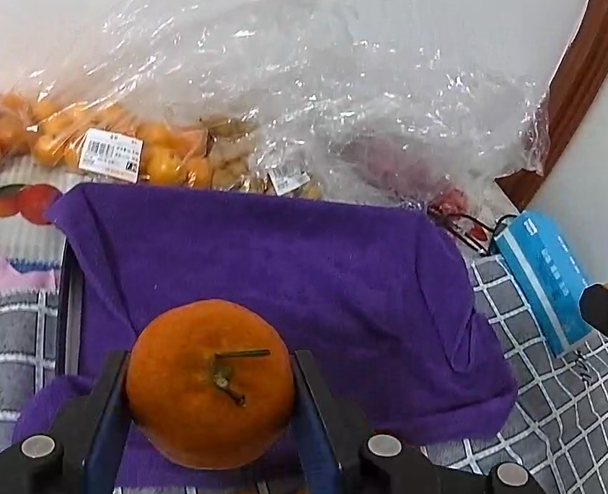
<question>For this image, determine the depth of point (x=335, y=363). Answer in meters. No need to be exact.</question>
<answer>Maybe 0.32 meters.</answer>
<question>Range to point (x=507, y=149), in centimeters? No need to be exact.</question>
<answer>The depth is 53 centimeters.</answer>
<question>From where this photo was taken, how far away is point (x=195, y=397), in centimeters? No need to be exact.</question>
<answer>9 centimeters from the camera.</answer>
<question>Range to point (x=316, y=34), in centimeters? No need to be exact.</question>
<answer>38 centimeters or so.</answer>
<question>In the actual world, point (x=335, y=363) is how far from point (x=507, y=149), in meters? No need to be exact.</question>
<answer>roughly 0.39 meters</answer>
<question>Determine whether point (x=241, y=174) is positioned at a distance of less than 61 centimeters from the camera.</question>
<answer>Yes.</answer>
